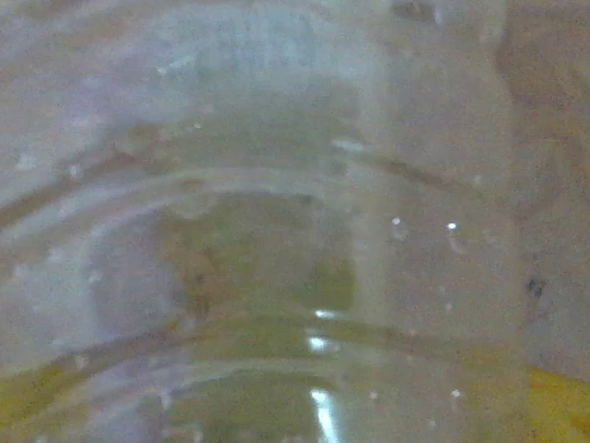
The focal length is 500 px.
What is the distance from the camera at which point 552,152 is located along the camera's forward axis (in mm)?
167

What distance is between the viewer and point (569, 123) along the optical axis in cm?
16.6

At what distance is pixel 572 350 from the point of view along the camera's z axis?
170mm

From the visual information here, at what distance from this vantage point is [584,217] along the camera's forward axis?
0.168 m

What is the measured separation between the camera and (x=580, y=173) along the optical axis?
0.167m

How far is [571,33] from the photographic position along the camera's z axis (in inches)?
6.47

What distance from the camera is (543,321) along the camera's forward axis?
0.169 metres

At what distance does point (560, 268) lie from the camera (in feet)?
0.553

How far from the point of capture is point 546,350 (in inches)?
6.67
